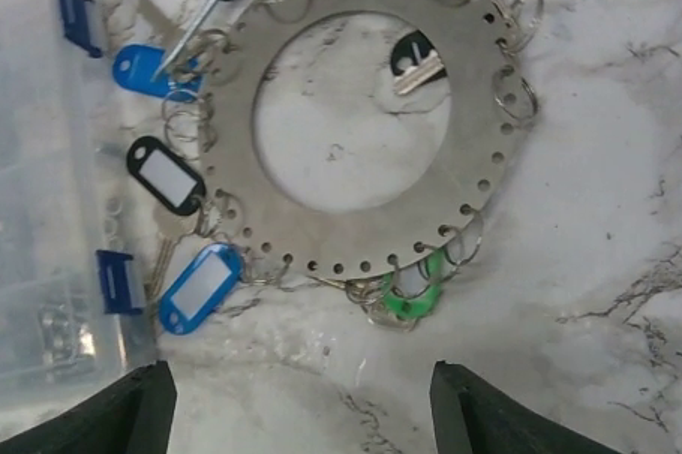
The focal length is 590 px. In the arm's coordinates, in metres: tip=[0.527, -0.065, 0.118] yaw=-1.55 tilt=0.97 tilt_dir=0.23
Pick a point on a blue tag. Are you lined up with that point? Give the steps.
Blue tag: pixel (213, 274)
Where the gripper would land if it went straight down: (379, 364)
Error right in the picture: about -0.073 m
Error up in the picture: about 0.040 m
Picture right, in the arm's axes = (cos(yaw), sin(yaw)) = (cos(-1.55), sin(-1.55)) = (0.021, -1.000)
Picture up, in the arm's axes = (-sin(yaw), cos(yaw)) = (1.000, 0.021)
Move = error right * picture right + error up * picture up = -0.073 * (0.021, -1.000) + 0.040 * (1.000, 0.021) = (0.038, 0.074) m
Goal = tip + move = (0.527, -0.065) + (0.038, 0.074) = (0.565, 0.009) m
Distance to move = sqrt(0.038^2 + 0.074^2) = 0.083 m
Lined up (within 0.02 m)? 0.083 >= 0.02, so no
